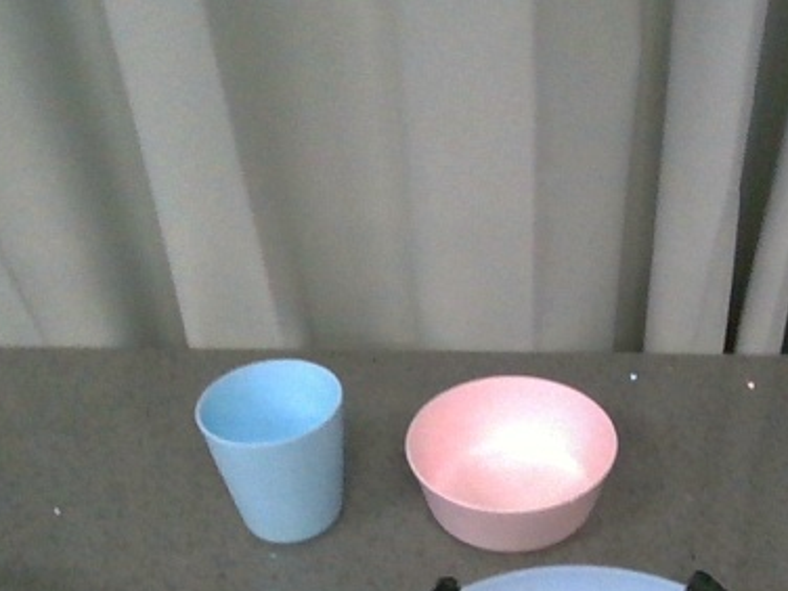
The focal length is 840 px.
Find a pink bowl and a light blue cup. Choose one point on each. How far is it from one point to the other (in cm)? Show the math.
Pink bowl: pixel (510, 453), depth ≈ 53.3 cm
Light blue cup: pixel (273, 416), depth ≈ 48.6 cm
Difference in the image plane ≈ 14.0 cm
Depth difference = 53.3 - 48.6 = 4.7 cm
Distance = √(difference in the image plane² + depth difference²) = √(14.0² + 4.7²) = 14.8 cm
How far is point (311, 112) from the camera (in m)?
0.55
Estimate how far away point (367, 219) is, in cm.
60.2
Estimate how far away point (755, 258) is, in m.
0.59
